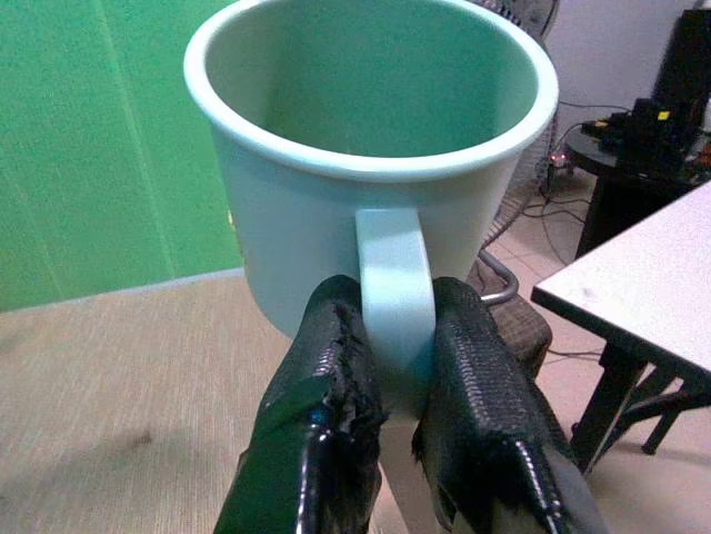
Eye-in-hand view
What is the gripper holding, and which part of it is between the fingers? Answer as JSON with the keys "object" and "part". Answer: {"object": "mug", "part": "handle"}
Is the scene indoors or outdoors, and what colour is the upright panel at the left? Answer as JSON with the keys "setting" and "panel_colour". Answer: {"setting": "indoors", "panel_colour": "green"}
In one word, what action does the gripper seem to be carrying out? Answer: Lifting
What depth does the camera see the mint-green mug seen at (368, 145) at? I need it in m. Answer: approximately 0.159m
In the actual world, the point at (410, 391) is how far from the mint-green mug seen at (368, 145)? I need it in m. Answer: approximately 0.105m
Which is the more faraway one, the point at (427, 415) or the point at (437, 77)? Answer: the point at (437, 77)
